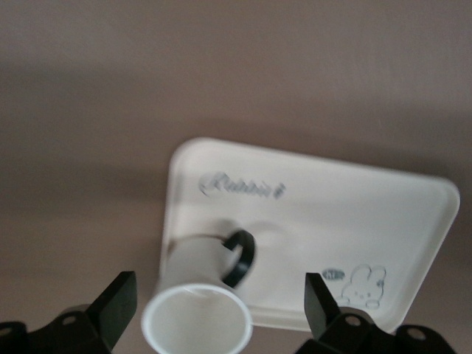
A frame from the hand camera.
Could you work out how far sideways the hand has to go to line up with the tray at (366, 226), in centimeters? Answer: 15.1 centimeters right.
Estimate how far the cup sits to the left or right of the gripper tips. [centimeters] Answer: 3.6 centimeters left.
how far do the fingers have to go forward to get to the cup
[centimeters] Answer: About 13.4 centimeters.
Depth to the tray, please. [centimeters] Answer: About 31.4 centimeters.
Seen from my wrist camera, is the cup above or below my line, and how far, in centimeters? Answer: 9.5 centimeters down.
